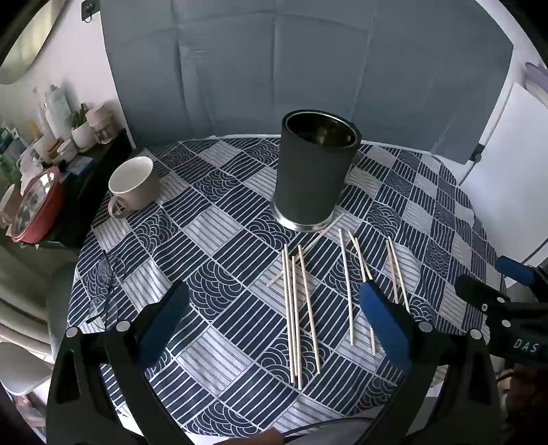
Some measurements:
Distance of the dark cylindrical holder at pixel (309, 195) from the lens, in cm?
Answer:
Depth: 29.3 cm.
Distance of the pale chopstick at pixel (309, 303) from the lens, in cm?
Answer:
Depth: 27.7 cm.
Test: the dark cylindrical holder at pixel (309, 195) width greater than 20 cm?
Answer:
No.
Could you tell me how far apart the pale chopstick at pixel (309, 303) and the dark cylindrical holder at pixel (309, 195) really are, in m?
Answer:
About 0.152 m.
